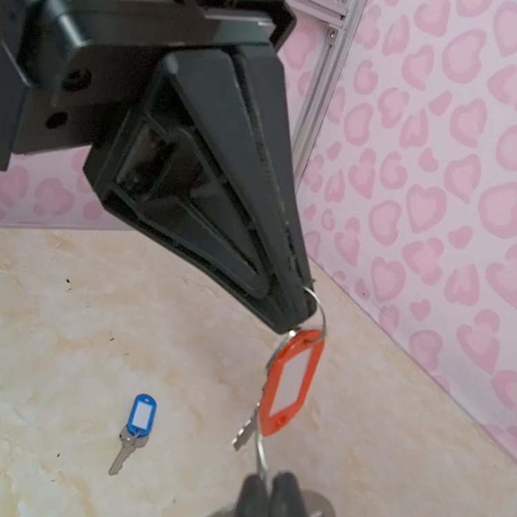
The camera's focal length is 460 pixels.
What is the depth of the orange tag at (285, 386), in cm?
15.2
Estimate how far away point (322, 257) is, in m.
0.897
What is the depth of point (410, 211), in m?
0.752
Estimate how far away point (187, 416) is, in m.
0.469
